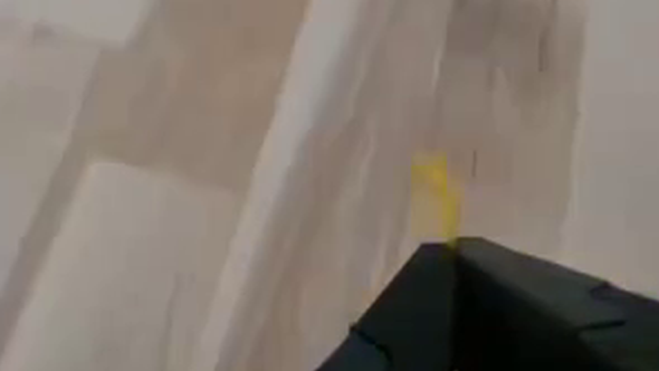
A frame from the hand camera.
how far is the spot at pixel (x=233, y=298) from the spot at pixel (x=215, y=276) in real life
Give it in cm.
0.8cm
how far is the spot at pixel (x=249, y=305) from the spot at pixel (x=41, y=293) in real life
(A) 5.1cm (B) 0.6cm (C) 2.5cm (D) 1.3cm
A
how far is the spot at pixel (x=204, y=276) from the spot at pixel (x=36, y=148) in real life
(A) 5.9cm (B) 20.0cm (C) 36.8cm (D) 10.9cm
A
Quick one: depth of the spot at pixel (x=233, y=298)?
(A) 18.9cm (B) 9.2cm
A
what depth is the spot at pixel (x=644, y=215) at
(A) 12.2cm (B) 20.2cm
B
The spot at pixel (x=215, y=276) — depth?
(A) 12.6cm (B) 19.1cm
B
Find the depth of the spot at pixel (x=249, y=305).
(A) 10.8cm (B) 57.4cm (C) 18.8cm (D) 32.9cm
C
